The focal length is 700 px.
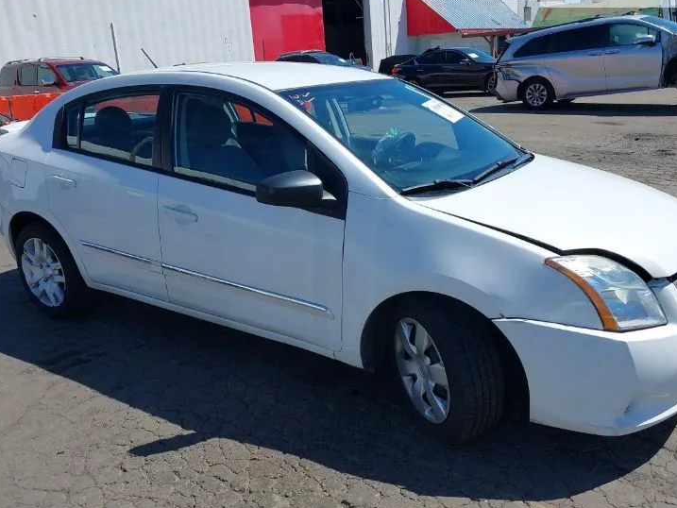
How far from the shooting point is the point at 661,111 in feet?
46.3

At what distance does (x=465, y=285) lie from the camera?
9.52ft

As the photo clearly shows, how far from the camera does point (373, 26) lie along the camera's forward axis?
32.9 m

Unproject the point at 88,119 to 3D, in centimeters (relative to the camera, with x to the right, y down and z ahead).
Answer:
(-161, -87, 459)

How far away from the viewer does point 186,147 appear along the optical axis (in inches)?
158

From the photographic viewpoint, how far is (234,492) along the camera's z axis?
9.93 feet

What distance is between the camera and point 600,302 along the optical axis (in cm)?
273

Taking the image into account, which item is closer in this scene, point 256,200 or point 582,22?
point 256,200

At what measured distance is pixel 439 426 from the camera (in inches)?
125

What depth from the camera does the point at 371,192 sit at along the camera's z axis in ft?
10.7

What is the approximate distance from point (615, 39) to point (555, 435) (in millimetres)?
13069

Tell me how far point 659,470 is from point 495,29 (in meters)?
35.6

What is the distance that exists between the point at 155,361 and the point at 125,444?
2.92 ft

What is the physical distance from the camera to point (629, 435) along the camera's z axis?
3.20 m

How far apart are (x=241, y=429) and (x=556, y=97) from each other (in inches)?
539

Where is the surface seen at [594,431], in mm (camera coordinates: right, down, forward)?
(1047, 725, 2835)

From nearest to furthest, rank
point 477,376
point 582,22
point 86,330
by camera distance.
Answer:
point 477,376 < point 86,330 < point 582,22

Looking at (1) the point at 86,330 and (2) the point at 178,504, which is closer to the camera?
(2) the point at 178,504

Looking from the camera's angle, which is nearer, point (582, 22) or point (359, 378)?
point (359, 378)

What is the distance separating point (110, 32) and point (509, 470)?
22.4 meters

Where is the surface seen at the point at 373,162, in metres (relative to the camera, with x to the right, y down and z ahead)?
(0.17, -0.45, 3.45)

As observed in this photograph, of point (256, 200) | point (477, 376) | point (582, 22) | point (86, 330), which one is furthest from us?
point (582, 22)

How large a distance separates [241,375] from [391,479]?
1.33 meters
